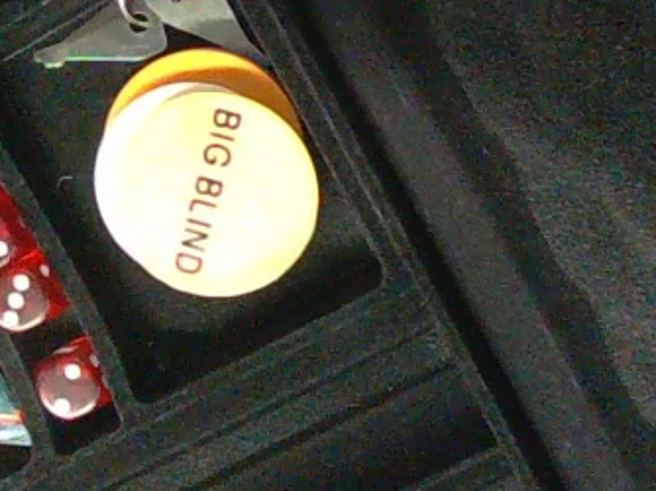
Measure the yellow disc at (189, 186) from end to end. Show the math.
Physical size ≈ 5.1 cm
Edge pixels: (100, 160), (314, 224)
Size in the image = √((314 − 100)² + (224 − 160)²) = 223 px
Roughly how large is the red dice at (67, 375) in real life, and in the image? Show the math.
Physical size ≈ 1.6 cm
Edge pixels: (55, 351), (86, 413)
Size in the image = √((86 − 55)² + (413 − 351)²) = 69 px
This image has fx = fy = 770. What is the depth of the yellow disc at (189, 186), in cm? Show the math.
Depth = focal length × physical size ÷ size in the image = 770 × 5.1 ÷ 223 = 17.6 cm
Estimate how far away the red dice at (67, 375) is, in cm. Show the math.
Depth = focal length × physical size ÷ size in the image = 770 × 1.6 ÷ 69 = 17.9 cm
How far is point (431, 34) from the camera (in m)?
0.147
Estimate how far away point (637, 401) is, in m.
0.154
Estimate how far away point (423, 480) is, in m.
0.185
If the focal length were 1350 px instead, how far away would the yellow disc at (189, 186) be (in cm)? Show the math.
Depth = focal length × physical size ÷ size in the image = 1350 × 5.1 ÷ 223 = 30.9 cm
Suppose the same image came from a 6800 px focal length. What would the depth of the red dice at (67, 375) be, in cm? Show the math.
Depth = focal length × physical size ÷ size in the image = 6800 × 1.6 ÷ 69 = 157.7 cm
